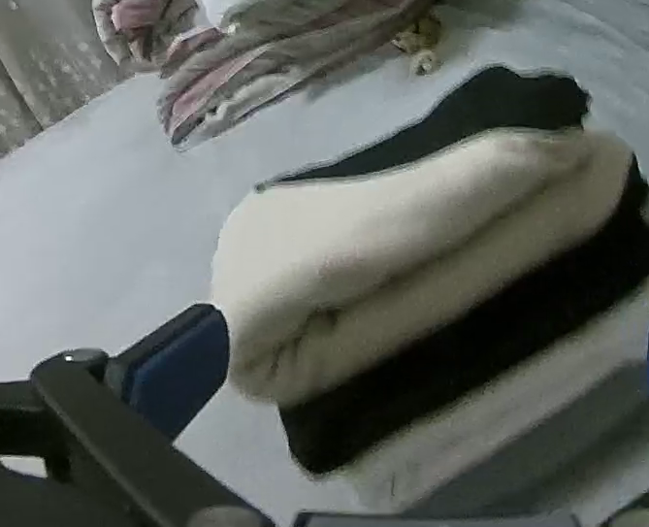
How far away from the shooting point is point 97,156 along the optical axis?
3.719 feet

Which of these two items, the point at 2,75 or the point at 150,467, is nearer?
the point at 150,467

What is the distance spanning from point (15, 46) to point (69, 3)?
255mm

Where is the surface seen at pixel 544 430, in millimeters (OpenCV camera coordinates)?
(95, 76, 305)

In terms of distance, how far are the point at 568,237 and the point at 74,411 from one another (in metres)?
0.247

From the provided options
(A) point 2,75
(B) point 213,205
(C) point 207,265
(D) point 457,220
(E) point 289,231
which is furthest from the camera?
(A) point 2,75

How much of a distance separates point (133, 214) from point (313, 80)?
286mm

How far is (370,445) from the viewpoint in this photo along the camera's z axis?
0.295 m

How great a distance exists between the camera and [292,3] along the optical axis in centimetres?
86.5

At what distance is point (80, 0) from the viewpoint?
2.275 metres

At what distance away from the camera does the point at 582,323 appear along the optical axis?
29.1 centimetres

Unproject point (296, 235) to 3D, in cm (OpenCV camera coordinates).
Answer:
(-1.2, -1.2, 31.7)

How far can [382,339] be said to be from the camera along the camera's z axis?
0.295 meters

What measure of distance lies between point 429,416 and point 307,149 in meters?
0.492

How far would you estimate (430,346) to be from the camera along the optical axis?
11.71 inches

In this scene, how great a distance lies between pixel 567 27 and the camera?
624mm

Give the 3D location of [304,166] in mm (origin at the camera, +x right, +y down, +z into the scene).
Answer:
(-21, -96, 721)

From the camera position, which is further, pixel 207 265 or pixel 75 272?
pixel 75 272

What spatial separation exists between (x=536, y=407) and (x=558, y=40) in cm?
43.5

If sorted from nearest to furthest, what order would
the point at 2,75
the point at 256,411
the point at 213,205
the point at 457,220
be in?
the point at 457,220 < the point at 256,411 < the point at 213,205 < the point at 2,75

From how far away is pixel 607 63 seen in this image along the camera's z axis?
0.540 meters

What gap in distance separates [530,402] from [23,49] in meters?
2.459

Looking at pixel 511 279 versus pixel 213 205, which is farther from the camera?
pixel 213 205
